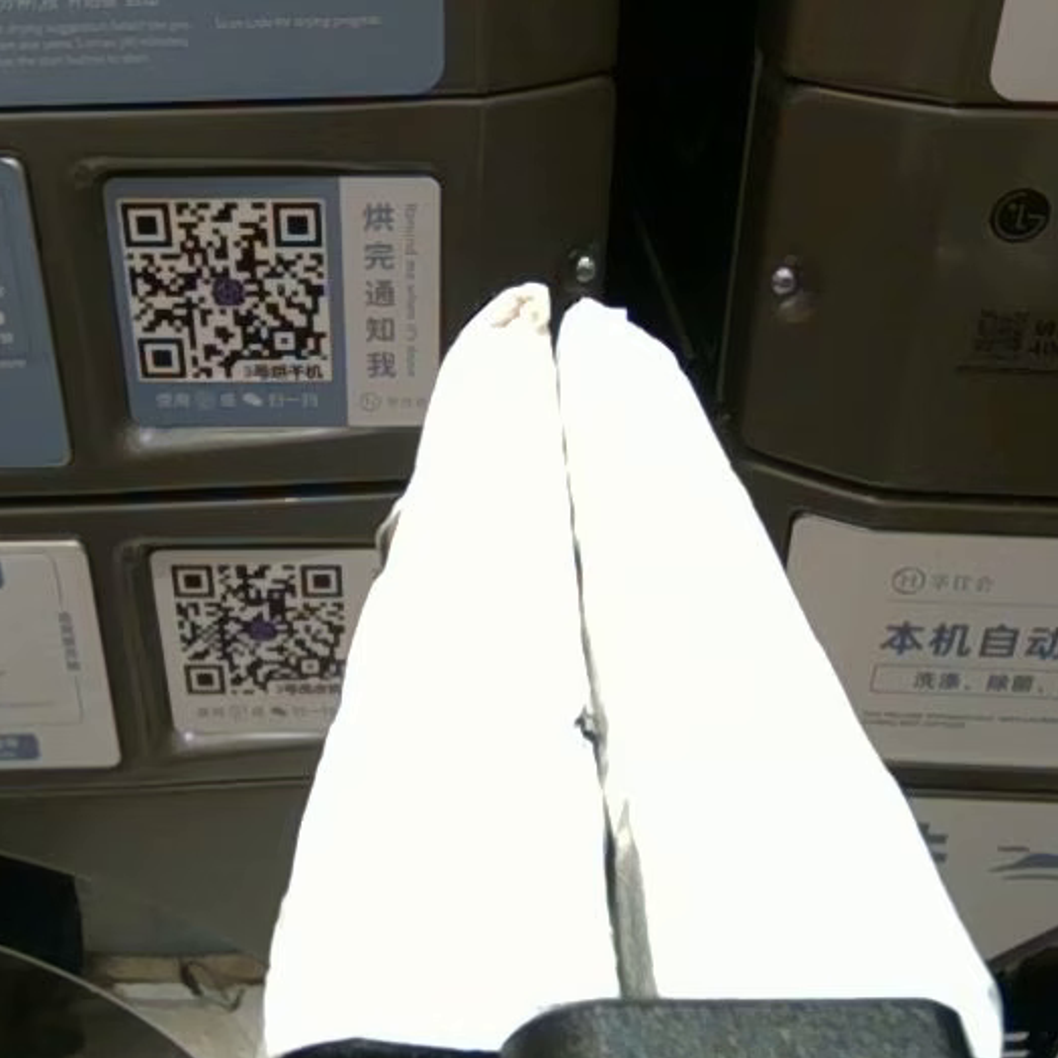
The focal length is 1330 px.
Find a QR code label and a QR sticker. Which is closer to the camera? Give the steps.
QR code label: at (255, 605), depth ≈ 47.7 cm
QR sticker: at (229, 257), depth ≈ 40.8 cm
Comparison: 40.8 < 47.7
Closer to the camera: QR sticker
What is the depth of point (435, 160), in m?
0.394
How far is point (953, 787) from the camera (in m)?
0.506
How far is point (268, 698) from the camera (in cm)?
49.9
